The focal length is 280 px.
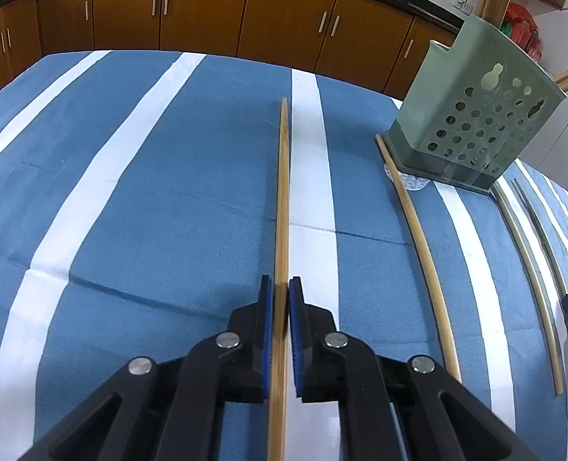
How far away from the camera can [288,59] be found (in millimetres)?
1105

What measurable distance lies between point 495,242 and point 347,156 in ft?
0.490

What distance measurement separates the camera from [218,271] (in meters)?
0.127

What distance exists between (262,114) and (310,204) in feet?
0.315

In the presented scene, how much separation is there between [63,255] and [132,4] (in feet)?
4.353

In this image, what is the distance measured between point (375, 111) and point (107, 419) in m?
0.311

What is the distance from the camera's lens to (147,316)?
0.106 meters

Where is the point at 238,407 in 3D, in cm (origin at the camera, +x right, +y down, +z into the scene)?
(-1.7, 7.0, 9.4)

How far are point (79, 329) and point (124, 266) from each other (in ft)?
0.124

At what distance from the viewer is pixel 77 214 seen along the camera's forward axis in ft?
0.402

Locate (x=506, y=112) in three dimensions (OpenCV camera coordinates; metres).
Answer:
(0.175, -0.090, 0.154)

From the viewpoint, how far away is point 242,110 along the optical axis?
210 mm

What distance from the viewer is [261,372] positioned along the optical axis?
65 mm

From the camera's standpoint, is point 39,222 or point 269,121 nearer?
point 39,222

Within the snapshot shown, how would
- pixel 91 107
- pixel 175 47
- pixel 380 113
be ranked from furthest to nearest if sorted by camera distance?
pixel 175 47 → pixel 380 113 → pixel 91 107

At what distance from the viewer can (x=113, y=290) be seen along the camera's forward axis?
0.352 ft

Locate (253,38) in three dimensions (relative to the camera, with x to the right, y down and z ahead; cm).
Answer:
(-13.2, -83.4, 101.4)

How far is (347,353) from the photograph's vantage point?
69 millimetres

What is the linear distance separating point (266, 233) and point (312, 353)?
8.2 centimetres

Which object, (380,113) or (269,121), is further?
(380,113)

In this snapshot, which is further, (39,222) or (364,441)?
(39,222)

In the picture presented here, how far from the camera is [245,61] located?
0.273m

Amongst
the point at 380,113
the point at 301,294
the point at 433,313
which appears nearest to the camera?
the point at 301,294
